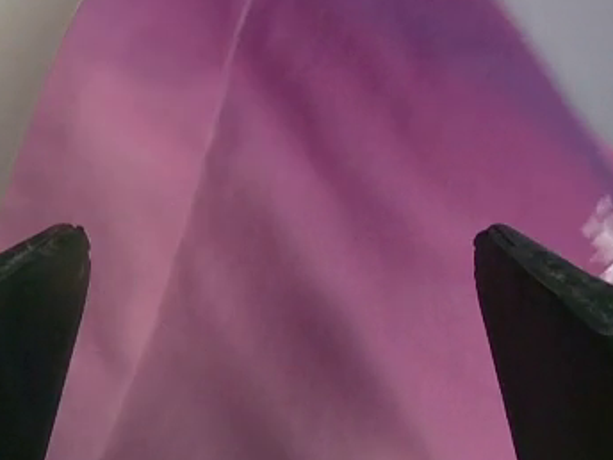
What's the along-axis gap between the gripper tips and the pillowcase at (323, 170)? 49 millimetres.
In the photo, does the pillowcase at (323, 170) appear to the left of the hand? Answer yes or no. No.
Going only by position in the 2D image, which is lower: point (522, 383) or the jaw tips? Point (522, 383).
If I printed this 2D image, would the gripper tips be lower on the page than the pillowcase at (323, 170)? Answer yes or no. Yes.
